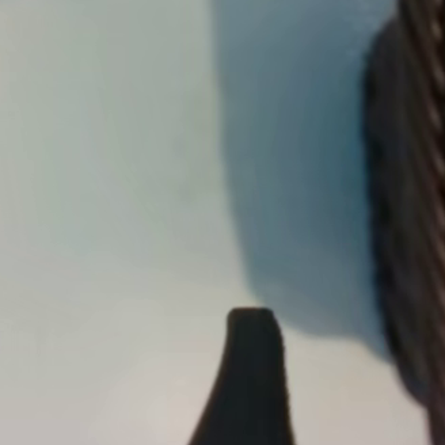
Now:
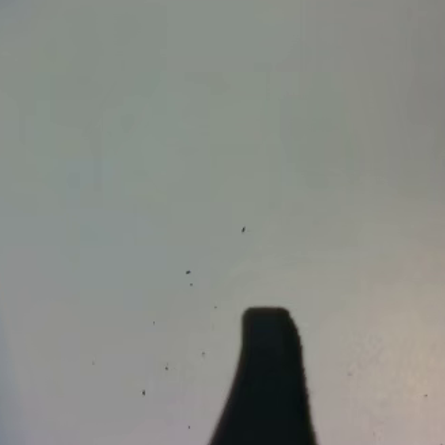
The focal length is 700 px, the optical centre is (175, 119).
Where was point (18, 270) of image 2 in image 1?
out of view
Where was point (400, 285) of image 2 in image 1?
[147, 369]
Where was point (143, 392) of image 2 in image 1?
out of view
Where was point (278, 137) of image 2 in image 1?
[12, 198]
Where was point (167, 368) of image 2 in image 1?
out of view
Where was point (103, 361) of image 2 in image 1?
out of view
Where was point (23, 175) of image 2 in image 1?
out of view
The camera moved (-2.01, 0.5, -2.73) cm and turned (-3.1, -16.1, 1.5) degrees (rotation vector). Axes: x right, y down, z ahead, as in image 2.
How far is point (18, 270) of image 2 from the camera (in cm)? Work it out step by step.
In image 1: out of view, so can't triangulate
Depth ≈ 23.8 cm
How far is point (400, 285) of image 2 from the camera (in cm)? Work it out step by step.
In image 1: (147, 369)
Lens distortion: small
Without the rotation = (147, 369) rotated by (3.1, 16.1, -1.5) degrees = (352, 332)
Shift in x = 352 - 400 = -48 px
Pixels from centre = 352 - 175 = 177 px
Depth = (focal length × move right - pixels from centre × move ahead) / shift = (700 × (-2.01) - 177 × (-2.73)) / (-48) = (-1407 - (-483.21)) / (-48) = -923.79 / (-48) = 19.2 cm
